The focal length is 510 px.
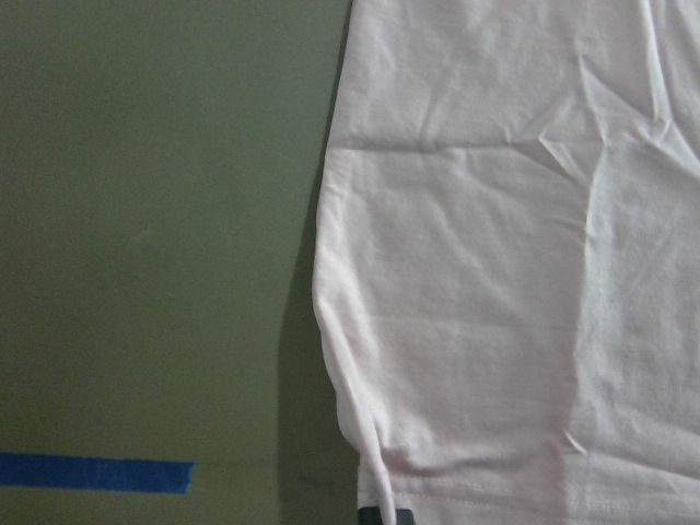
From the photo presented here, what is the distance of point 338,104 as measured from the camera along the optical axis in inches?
7.36

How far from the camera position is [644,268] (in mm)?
202

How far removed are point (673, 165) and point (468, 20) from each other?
4.02 inches

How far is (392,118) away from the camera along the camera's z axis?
0.624 ft

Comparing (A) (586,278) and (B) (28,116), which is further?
(A) (586,278)

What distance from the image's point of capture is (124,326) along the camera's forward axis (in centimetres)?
17.0

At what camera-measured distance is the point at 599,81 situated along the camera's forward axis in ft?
0.674

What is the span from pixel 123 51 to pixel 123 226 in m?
0.062

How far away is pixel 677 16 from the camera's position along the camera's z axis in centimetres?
21.4

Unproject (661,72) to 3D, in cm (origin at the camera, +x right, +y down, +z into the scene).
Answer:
(12.9, -8.0, 21.0)

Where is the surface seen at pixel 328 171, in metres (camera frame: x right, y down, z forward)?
(-0.008, -0.034, 0.185)

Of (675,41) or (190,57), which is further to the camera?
(675,41)

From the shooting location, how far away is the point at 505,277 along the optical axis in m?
0.193

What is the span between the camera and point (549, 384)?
19.2 centimetres

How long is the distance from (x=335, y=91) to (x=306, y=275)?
0.069m

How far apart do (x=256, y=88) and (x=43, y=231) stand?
8.7cm

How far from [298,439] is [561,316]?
109 mm

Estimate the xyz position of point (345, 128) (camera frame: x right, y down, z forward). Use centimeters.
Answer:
(-0.2, -5.0, 18.6)

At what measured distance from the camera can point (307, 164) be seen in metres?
0.184

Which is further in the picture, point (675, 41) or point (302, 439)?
point (675, 41)

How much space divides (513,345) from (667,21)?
0.153 metres
